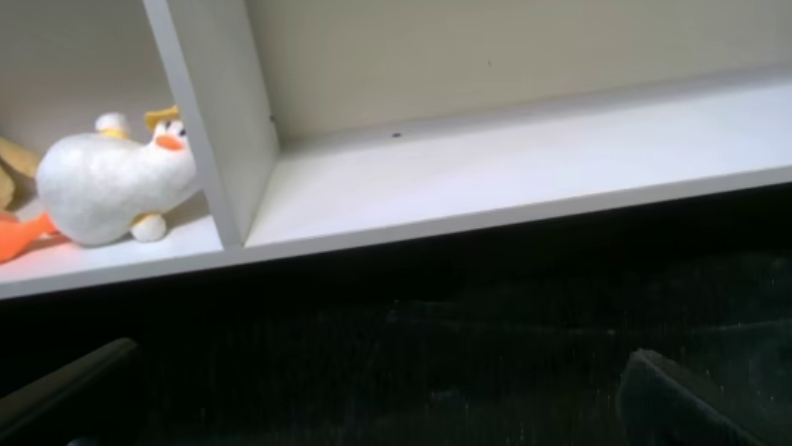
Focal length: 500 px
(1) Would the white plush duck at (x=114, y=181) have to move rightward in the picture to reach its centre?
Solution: yes
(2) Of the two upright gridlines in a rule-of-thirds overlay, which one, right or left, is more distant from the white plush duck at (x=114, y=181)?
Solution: right
